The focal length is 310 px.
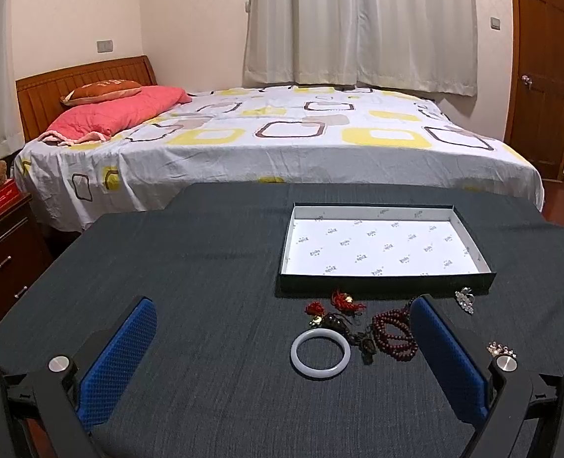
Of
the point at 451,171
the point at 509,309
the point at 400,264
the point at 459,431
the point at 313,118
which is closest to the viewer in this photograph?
the point at 459,431

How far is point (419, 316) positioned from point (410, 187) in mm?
703

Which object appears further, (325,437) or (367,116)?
(367,116)

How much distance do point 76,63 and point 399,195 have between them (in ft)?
6.324

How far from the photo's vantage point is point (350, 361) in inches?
12.69

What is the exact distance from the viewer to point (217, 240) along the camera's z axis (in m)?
0.546

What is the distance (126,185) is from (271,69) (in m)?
1.464

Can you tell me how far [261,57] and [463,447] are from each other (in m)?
2.204

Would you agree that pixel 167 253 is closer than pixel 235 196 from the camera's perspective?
Yes

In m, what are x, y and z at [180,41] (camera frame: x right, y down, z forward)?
(-0.783, -1.424, 1.924)

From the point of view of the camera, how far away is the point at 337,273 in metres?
0.454

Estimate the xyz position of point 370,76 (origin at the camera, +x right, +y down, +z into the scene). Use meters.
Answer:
(0.600, -1.026, 1.831)

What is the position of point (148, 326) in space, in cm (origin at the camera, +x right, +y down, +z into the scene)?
(-5.1, 3.7, 10.5)

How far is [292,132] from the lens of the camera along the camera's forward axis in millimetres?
915

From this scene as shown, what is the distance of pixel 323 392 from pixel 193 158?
73.7 centimetres

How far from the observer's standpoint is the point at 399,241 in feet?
1.677

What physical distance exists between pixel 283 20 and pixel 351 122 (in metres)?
1.283

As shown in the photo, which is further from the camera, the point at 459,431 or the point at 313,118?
the point at 313,118

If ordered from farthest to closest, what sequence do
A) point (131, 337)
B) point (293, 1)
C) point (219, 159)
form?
point (293, 1), point (219, 159), point (131, 337)

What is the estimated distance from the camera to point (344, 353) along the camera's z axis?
1.063ft

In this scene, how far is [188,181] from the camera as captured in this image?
85.9 centimetres

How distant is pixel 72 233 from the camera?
41.73 inches

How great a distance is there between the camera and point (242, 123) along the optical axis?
1.090m
